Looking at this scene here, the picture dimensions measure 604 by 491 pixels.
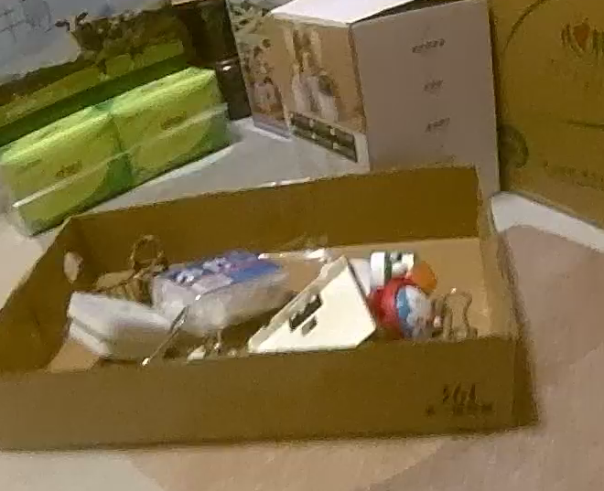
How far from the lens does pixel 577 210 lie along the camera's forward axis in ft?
1.75

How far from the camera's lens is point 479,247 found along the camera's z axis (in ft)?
1.68

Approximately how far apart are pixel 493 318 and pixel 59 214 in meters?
0.49

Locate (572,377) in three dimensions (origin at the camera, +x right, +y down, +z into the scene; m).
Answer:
(0.161, 0.073, 0.381)

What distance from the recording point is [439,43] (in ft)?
1.67

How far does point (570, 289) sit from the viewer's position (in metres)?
0.46

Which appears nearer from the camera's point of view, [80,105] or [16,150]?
[16,150]

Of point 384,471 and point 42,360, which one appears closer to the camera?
point 384,471

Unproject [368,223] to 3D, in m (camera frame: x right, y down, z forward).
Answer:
(0.051, -0.018, 0.535)

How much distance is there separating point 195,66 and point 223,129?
104 mm

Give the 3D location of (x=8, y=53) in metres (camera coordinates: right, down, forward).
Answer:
(-0.314, -0.225, 0.685)

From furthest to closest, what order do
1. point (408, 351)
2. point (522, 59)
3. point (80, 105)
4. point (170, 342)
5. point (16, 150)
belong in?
point (80, 105), point (16, 150), point (522, 59), point (170, 342), point (408, 351)

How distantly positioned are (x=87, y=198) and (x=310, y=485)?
0.48 meters

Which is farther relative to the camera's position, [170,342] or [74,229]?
[74,229]

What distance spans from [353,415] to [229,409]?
68 millimetres

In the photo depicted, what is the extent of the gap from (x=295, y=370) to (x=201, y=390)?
0.05m

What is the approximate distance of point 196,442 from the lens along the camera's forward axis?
384mm

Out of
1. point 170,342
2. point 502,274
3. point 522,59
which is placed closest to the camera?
point 502,274

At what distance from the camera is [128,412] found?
0.38 metres

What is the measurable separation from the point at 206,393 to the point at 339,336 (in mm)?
85

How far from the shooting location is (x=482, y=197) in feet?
1.48

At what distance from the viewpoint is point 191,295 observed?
1.437 feet

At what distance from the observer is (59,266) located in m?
0.53
